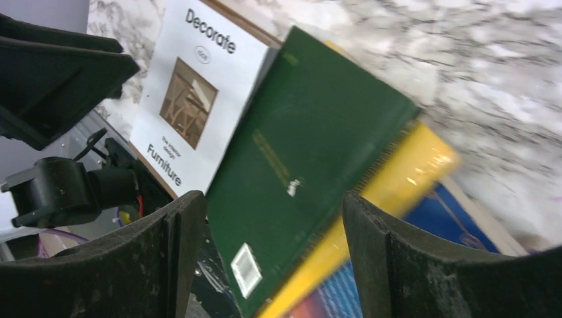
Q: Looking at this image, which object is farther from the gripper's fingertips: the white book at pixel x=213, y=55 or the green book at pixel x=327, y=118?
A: The white book
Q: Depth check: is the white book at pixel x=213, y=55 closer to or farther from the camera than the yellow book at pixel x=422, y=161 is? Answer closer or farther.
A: Farther
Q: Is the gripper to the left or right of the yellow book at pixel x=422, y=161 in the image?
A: Left
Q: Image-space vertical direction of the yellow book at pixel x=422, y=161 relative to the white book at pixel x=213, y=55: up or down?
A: Down
